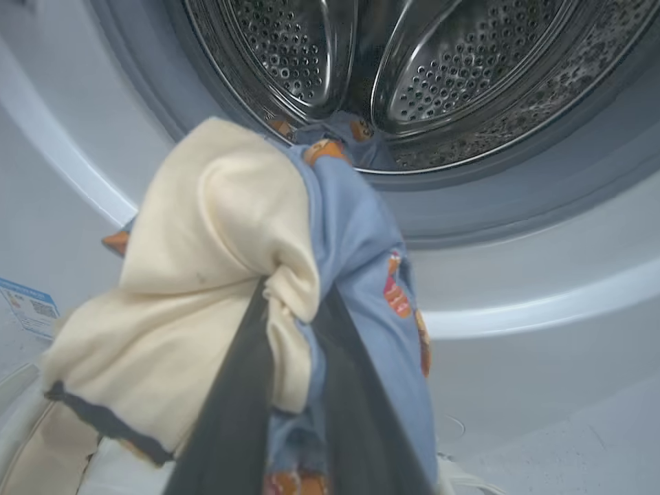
1. Please report the distance between the lens and the spot at <124, 73>. Use centimetres.
17.5 centimeters.
2. Is the camera more than 20 centimeters away from the spot at <470, 395>? Yes or no?
Yes.
3. Could you tell me how far apart the spot at <124, 73> and the blue sticker near <27, 302> really are in centimetres?
26.4 centimeters.
4. From the camera's point of view, which is nearer: the spot at <57, 271> or the spot at <645, 114>?
The spot at <645, 114>.
